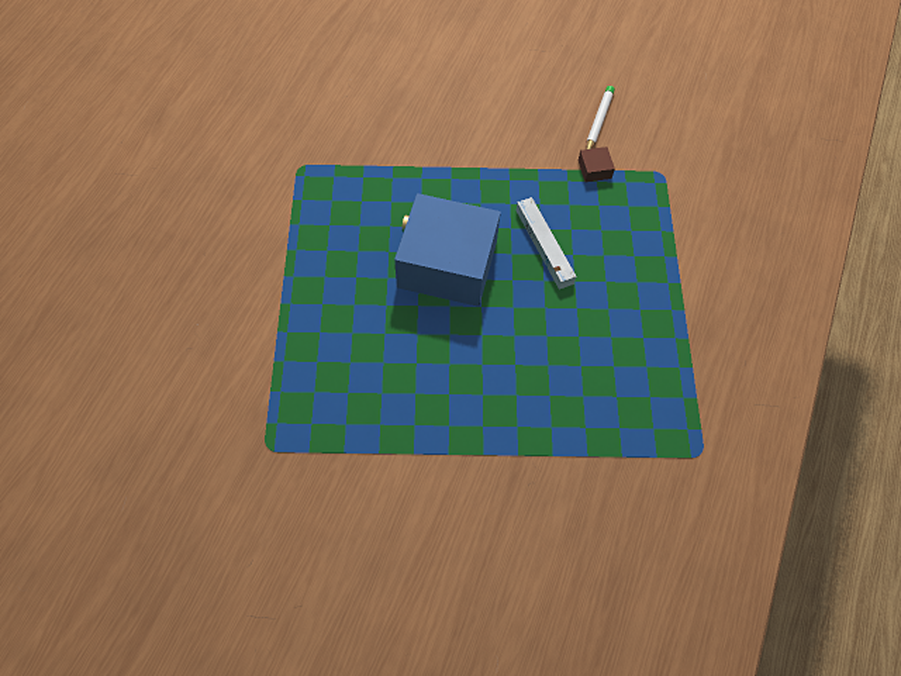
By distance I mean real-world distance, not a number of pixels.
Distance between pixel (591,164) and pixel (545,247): 10.3 cm
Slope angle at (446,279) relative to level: 89 deg
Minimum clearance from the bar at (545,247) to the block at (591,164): 5.9 cm
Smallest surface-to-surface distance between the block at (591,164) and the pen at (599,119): 0.5 cm
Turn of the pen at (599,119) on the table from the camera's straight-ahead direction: 18 deg
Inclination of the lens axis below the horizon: 63 deg
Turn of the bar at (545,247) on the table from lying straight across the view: 67 deg
